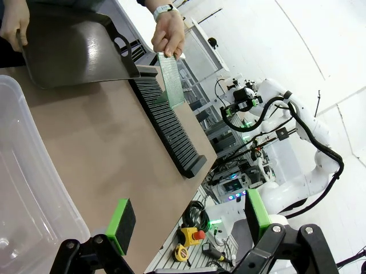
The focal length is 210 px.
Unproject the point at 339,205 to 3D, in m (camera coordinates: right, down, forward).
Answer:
(2.977, 1.255, 2.997)

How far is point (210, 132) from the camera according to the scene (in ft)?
9.423

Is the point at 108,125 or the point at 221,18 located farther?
the point at 221,18

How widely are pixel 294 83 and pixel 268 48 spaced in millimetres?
869

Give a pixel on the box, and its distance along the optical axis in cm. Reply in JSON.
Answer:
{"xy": [23, 189], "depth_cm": 29.8}

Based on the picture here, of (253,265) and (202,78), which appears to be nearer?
(253,265)

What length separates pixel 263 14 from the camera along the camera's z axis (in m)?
3.376

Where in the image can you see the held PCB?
[170, 80]

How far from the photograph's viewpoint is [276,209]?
2.666 ft

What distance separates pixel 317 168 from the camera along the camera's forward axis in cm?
75.3

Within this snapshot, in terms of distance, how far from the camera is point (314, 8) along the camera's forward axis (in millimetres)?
2924

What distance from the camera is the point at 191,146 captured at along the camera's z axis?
2.942 feet

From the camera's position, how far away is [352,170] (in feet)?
10.946

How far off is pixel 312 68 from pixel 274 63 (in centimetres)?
81.0

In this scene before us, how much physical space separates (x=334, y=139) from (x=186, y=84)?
135.83 inches

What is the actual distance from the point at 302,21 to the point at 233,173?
10.773 ft

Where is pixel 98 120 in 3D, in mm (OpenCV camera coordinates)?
(-236, -54, 551)

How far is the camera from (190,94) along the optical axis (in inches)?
154.96

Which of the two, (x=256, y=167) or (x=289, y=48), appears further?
(x=289, y=48)
